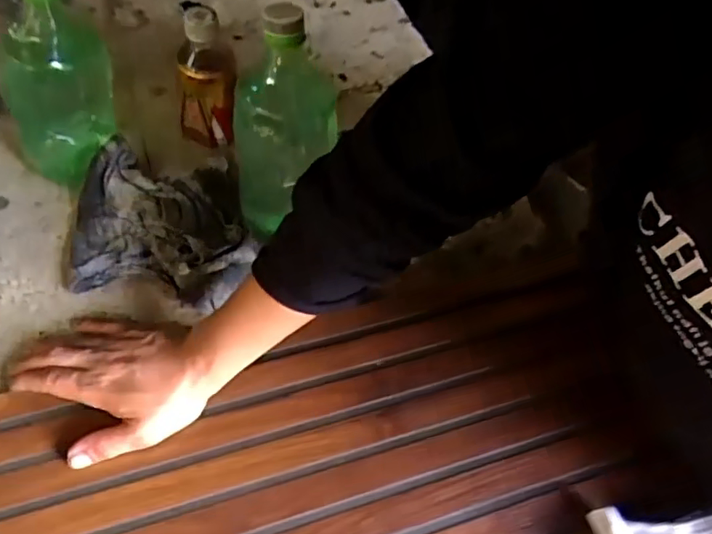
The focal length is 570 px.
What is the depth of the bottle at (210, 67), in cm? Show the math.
Opposite edges: (202, 5), (210, 149)
Actual size ~ 13.8 cm
Apparent size = sqrt((210 - 202)**2 + (149 - 5)**2) = 144 px
Depth = focal length * actual size / apparent size = 570 * 13.8 / 144 = 54.6 cm
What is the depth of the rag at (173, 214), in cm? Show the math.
Opposite edges: (75, 209), (255, 255)
Actual size ~ 16.9 cm
Apparent size = sqrt((255 - 75)**2 + (255 - 209)**2) = 186 px
Depth = focal length * actual size / apparent size = 570 * 16.9 / 186 = 51.8 cm
